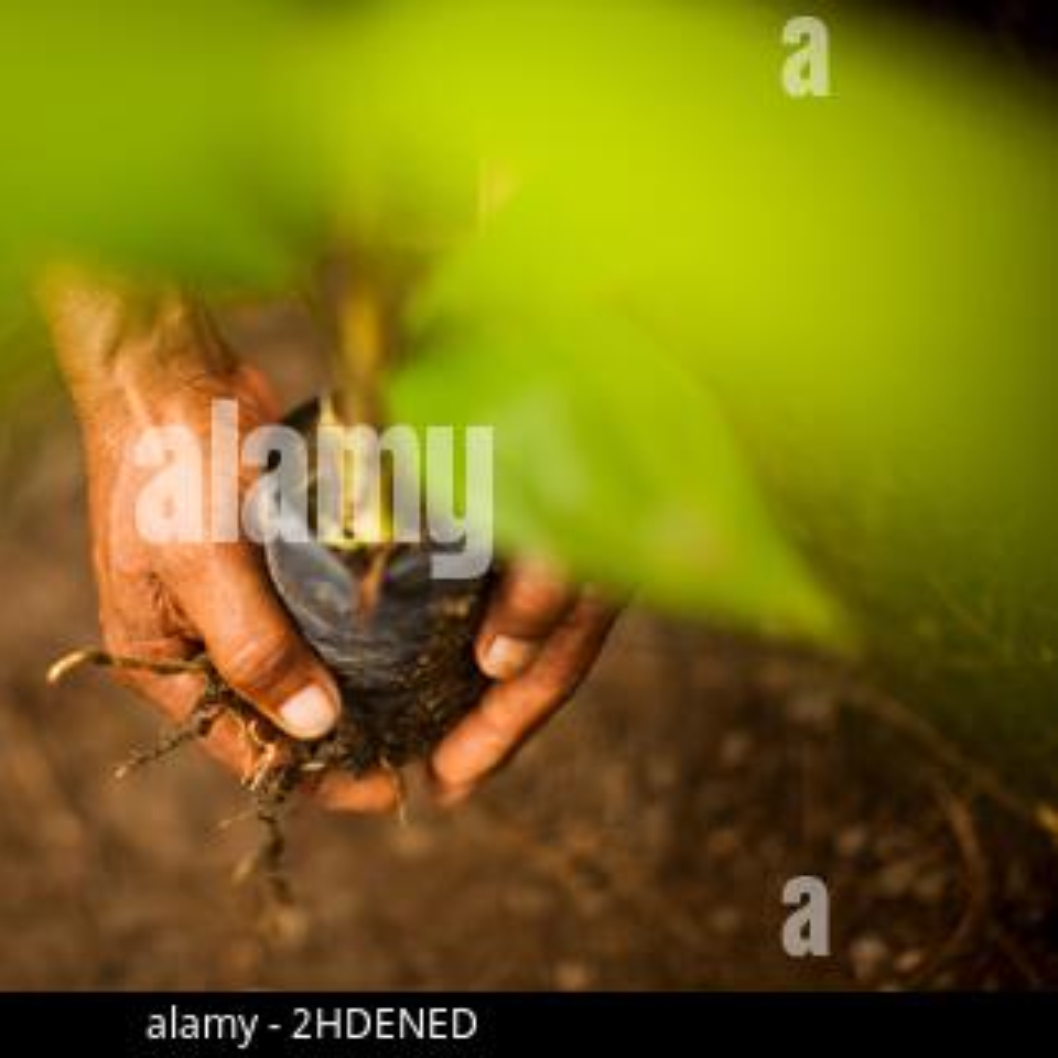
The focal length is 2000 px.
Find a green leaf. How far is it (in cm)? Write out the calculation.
Location: (603, 451)
Endpoints: (424, 299), (831, 639)
Size in pixels = √((831 - 424)² + (639 - 299)²) = 530 px
Physical size ≈ 12.0 cm
Depth = focal length · physical size / size in pixels = 2000 · 12.0 / 530 = 45.3 cm
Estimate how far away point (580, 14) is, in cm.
42.2
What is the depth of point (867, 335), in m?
0.42
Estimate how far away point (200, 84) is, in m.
0.40
